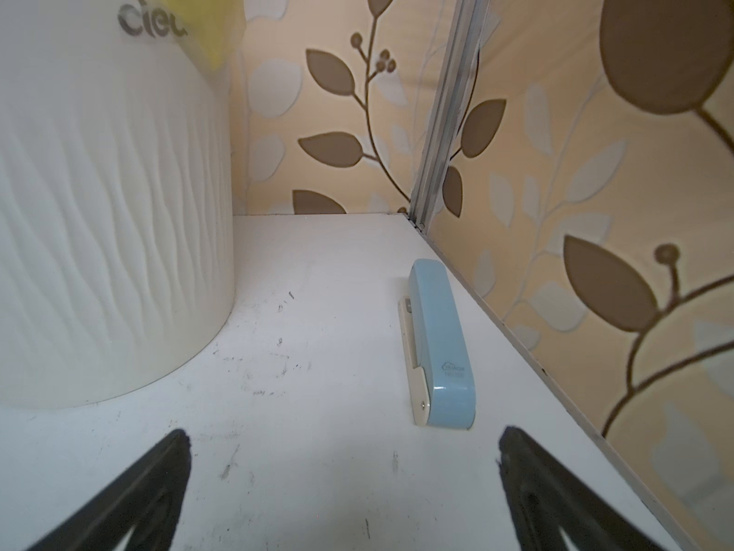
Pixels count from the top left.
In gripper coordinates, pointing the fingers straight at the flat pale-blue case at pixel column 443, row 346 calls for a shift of 8 centimeters right and 8 centimeters down.
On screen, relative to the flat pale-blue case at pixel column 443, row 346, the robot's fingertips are lower.
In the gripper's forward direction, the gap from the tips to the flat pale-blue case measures 13 centimeters.
